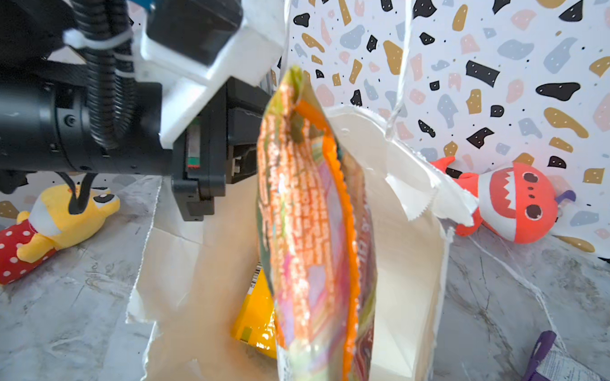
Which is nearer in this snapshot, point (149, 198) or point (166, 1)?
point (166, 1)

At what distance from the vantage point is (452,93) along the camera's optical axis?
539mm

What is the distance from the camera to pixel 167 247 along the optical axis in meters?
0.222

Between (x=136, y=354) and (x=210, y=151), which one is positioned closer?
(x=210, y=151)

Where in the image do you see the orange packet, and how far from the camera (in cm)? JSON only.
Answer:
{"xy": [313, 249], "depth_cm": 6.7}

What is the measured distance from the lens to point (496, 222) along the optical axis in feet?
1.527

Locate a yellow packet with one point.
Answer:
[255, 319]

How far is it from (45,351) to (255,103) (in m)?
0.449

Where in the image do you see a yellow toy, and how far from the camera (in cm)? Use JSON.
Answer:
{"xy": [31, 234], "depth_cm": 47.2}

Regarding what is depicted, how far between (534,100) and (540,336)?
1.067 ft

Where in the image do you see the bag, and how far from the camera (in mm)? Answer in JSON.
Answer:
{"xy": [186, 319], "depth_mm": 245}

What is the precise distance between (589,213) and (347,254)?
0.608m

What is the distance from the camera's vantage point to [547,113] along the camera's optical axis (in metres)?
0.453

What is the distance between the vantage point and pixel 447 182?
17.4 centimetres

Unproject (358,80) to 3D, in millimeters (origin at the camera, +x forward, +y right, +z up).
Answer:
(668, 117, 220)

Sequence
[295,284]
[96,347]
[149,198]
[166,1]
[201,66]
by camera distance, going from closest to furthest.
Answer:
[295,284], [166,1], [201,66], [96,347], [149,198]

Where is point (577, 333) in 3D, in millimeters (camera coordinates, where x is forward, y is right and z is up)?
(378, 372, -183)

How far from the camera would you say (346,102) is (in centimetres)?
72.0

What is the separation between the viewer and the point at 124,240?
0.533 metres

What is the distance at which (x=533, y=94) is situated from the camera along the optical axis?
45.5 cm

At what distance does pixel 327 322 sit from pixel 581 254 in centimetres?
62.6
